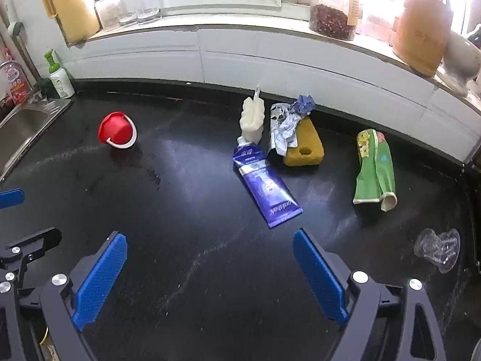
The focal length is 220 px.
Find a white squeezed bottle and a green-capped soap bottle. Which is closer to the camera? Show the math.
White squeezed bottle: pixel (251, 120), depth ≈ 34.0 cm
Green-capped soap bottle: pixel (60, 79), depth ≈ 54.4 cm
Depths: 34.0 < 54.4
Closer to the camera: white squeezed bottle
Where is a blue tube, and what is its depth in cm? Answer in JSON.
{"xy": [267, 185], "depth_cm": 31.2}
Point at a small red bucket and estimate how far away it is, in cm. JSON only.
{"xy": [116, 133], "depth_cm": 37.1}
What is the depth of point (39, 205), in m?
0.344
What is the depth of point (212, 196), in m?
0.322
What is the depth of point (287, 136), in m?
0.311
